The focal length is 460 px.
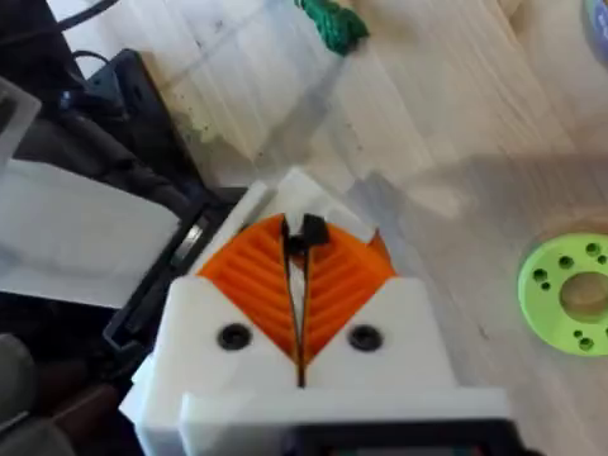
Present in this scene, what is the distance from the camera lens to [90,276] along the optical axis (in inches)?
8.21

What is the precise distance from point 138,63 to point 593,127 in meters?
0.393

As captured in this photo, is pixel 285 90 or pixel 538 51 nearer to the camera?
pixel 538 51

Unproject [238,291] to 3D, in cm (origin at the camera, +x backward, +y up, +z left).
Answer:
(-15.5, -2.1, 2.2)

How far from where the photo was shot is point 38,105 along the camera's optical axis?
0.520 feet

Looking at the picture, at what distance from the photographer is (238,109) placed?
0.423 metres

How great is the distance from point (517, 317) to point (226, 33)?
347 millimetres

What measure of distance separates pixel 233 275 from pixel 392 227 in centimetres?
24.9

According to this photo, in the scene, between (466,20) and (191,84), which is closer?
(466,20)

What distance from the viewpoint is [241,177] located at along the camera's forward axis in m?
0.429

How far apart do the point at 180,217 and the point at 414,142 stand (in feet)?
0.703

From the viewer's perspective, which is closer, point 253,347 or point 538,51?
point 253,347

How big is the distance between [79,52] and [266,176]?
237mm

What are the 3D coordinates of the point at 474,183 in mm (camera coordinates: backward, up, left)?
(-367, 35, -133)

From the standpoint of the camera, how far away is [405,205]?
15.14 inches

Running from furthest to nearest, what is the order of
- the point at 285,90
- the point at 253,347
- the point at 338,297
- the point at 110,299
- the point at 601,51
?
the point at 285,90 → the point at 601,51 → the point at 110,299 → the point at 338,297 → the point at 253,347

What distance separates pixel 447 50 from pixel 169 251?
272 mm

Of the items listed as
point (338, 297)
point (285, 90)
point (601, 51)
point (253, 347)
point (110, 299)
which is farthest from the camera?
point (285, 90)

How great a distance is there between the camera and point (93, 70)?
1.533ft

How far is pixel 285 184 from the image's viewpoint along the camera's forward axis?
22.3 cm

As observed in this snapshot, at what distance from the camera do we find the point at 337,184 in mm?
401

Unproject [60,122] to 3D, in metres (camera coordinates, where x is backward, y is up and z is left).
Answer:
(-0.259, 0.060, 0.139)

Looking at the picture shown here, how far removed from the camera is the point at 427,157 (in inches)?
14.81
